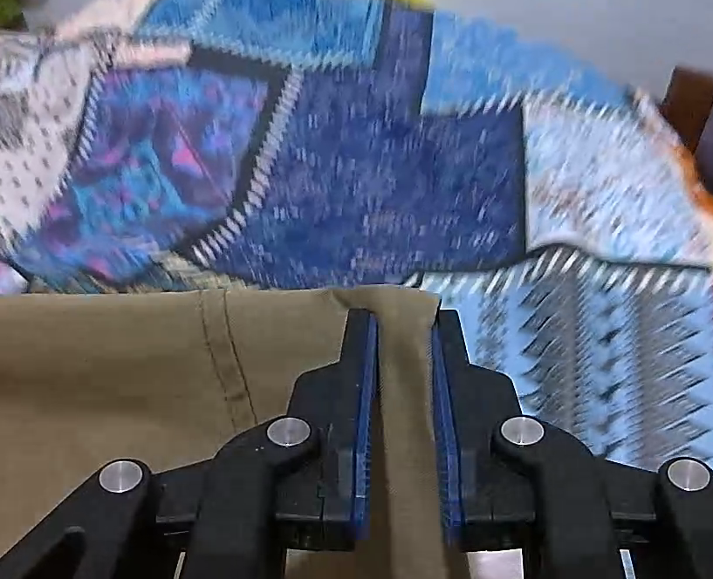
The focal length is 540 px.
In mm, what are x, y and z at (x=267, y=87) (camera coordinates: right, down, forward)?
(-85, -185, 472)

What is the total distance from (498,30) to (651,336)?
34.1cm

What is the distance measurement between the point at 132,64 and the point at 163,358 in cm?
44.3

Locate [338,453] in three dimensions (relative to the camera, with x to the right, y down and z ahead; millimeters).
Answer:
(-3, 25, 80)

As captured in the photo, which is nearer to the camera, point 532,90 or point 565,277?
point 565,277

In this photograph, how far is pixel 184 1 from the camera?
1.706 feet

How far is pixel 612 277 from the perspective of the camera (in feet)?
0.95

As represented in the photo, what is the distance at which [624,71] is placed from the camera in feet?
4.07

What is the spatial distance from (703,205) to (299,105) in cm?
35.1

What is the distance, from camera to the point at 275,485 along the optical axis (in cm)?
7.4

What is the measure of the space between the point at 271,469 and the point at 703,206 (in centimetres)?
36.5

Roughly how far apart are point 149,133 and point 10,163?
0.529ft

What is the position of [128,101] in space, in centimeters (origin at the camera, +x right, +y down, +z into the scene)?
(-22.8, -17.6, 47.3)

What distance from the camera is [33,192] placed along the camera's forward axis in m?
0.45

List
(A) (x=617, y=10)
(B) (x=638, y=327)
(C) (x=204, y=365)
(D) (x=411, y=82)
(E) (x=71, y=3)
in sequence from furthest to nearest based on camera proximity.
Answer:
(E) (x=71, y=3) > (A) (x=617, y=10) > (D) (x=411, y=82) > (B) (x=638, y=327) > (C) (x=204, y=365)

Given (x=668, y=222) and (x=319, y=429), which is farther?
(x=668, y=222)

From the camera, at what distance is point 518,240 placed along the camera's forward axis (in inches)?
12.56

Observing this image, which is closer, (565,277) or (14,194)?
(565,277)

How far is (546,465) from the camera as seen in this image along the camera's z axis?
7.1cm

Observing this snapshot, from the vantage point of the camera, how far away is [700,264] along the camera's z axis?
0.938ft

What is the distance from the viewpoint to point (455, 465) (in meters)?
0.08

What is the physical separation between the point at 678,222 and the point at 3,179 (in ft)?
1.90

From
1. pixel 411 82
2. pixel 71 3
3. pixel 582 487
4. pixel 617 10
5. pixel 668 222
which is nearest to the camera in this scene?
pixel 582 487
